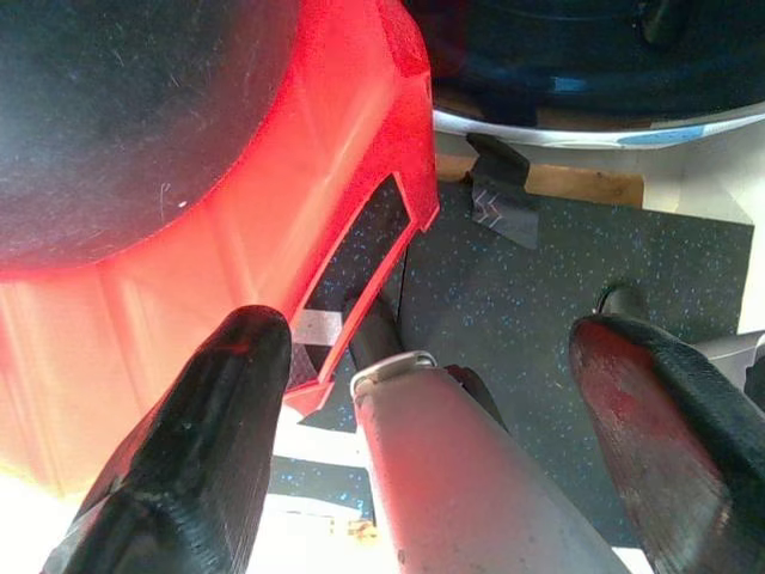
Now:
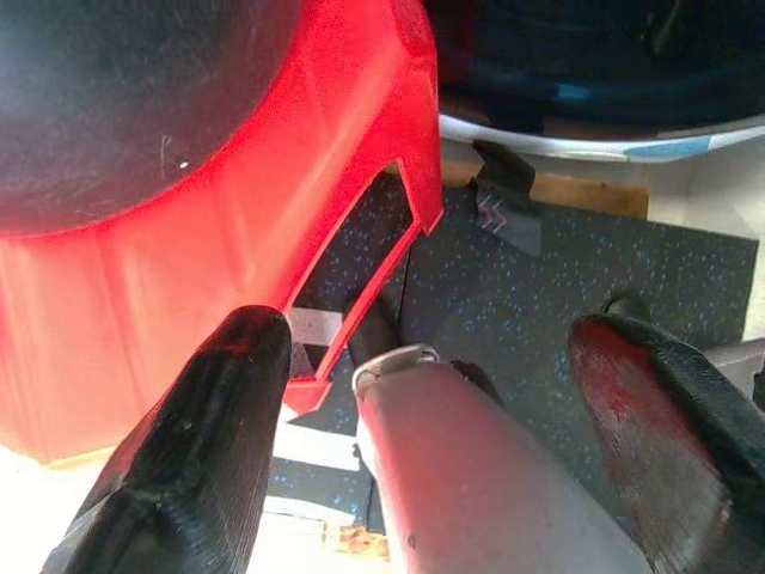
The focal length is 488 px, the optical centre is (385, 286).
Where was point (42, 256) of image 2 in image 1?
[45, 295]
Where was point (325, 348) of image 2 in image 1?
[326, 348]
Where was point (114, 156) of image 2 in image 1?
[114, 209]
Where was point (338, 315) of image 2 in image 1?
[338, 314]
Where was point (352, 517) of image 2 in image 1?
[358, 512]
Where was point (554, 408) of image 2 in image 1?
[554, 398]
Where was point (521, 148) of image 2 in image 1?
[515, 139]
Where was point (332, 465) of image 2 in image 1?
[338, 463]
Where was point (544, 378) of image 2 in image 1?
[544, 369]
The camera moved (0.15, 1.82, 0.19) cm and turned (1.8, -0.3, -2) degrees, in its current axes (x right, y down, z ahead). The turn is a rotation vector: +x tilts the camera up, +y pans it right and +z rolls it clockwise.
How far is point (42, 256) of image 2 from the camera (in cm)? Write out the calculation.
Match in image 1: (45, 295)
Lens distortion: small
Corrected for the turn = (45, 295) rotated by (-1.8, 0.3, 2) degrees = (48, 298)
Shift in y = 298 - 256 = 42 px
Pixels from centre = 298 - 286 = 12 px
Depth = (focal length * move down - pixels from centre * move ahead) / shift = (488 * 1.82 - 12 * 0.19) / 42 = (888.16 - 2.28) / 42 = 885.88 / 42 = 21.1 cm
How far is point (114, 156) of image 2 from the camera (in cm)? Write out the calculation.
Match in image 1: (114, 209)
Lens distortion: small
Corrected for the turn = (114, 209) rotated by (-1.8, 0.3, 2) degrees = (121, 216)
Shift in y = 216 - 156 = 60 px
Pixels from centre = 216 - 286 = -70 px
Depth = (focal length * move down - pixels from centre * move ahead) / shift = (488 * 1.82 - (-70) * 0.19) / 60 = (888.16 - (-13.3)) / 60 = 901.46 / 60 = 15.0 cm
